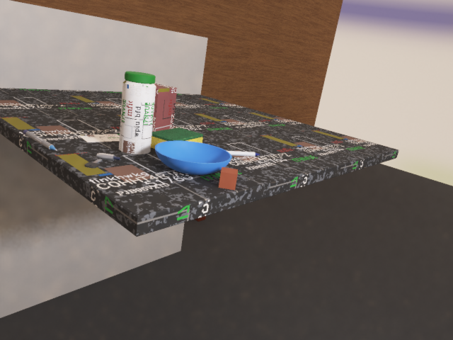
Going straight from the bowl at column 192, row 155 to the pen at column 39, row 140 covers 11.3 inches.
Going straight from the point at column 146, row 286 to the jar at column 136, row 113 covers 49.1 inches.
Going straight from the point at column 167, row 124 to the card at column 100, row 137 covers 5.9 inches.
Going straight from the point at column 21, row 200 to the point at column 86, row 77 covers 19.8 inches.
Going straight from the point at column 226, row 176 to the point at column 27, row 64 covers 37.3 inches.
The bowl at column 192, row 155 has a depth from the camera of 28.5 inches.
